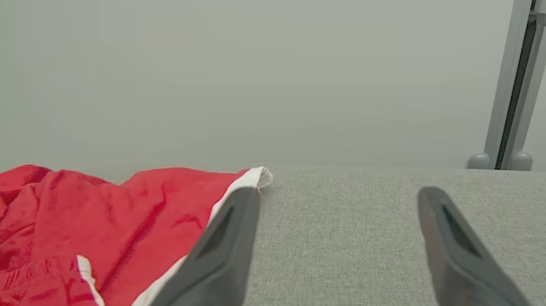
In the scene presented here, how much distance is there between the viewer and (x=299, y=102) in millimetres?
785

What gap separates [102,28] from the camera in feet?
2.636

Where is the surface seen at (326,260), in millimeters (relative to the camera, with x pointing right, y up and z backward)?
(39, -78, -296)

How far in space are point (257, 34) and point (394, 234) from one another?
20.53 inches

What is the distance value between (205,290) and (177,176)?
34.5cm

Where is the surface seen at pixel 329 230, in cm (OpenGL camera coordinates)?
(4.5, -6.2, -33.2)

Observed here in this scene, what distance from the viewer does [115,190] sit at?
0.376m

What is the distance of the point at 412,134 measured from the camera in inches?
30.21

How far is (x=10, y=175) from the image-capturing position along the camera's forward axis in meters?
0.393

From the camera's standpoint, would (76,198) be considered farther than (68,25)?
No

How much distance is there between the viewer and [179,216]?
344 mm

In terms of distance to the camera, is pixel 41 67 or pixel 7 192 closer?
pixel 7 192

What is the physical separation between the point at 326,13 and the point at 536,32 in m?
0.363

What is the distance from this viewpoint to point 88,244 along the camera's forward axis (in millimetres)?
308

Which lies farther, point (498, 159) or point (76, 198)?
point (498, 159)

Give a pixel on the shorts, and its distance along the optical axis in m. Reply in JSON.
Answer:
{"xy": [34, 260], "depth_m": 0.293}

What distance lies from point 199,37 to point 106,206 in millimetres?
489

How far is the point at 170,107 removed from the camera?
0.839 metres
